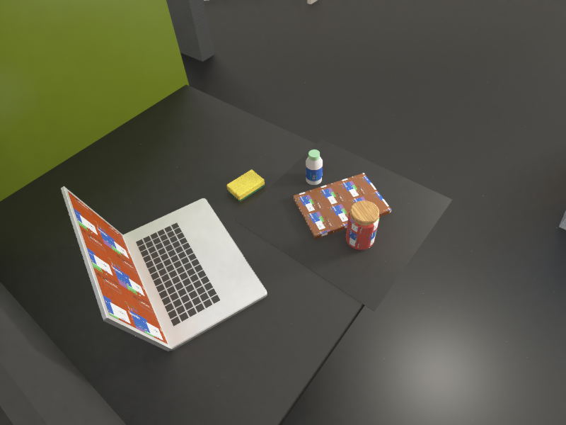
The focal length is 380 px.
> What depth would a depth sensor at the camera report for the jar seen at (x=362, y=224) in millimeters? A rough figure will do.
I'd say 848 mm.
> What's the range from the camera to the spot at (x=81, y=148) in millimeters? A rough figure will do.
It's about 1218 mm away.
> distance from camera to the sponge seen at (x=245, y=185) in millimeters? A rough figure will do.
About 1048 mm.
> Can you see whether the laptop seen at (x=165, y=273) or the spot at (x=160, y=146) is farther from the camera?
the spot at (x=160, y=146)
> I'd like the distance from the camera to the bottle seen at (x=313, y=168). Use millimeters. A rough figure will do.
Roughly 1021 mm from the viewpoint.
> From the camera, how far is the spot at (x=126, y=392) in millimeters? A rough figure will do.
The depth is 744 mm.
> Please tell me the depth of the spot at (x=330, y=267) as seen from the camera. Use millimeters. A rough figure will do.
The camera is 898 mm from the spot at (x=330, y=267).
